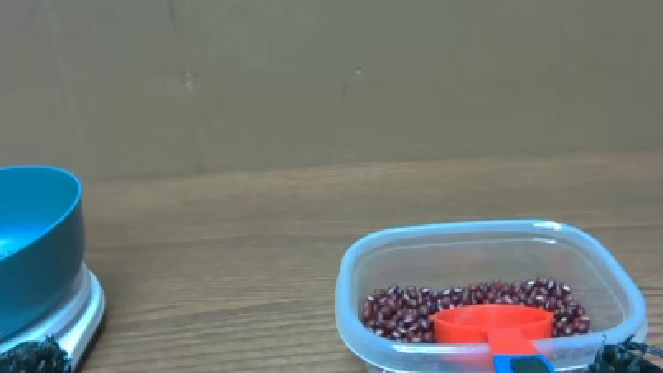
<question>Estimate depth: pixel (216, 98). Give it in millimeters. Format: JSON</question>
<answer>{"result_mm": 607}</answer>
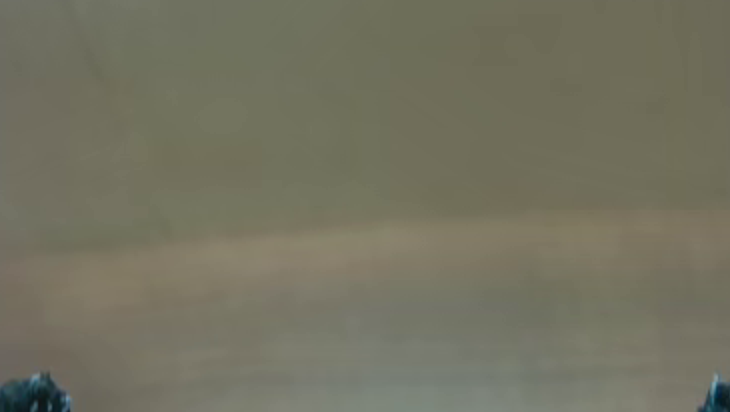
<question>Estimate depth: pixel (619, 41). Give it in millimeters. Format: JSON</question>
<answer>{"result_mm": 477}</answer>
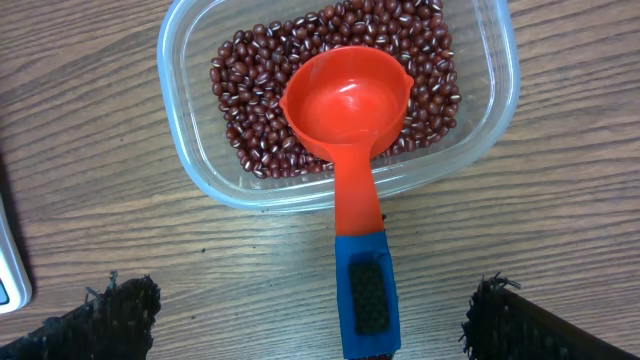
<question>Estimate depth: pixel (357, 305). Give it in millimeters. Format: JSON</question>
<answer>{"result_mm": 124}</answer>
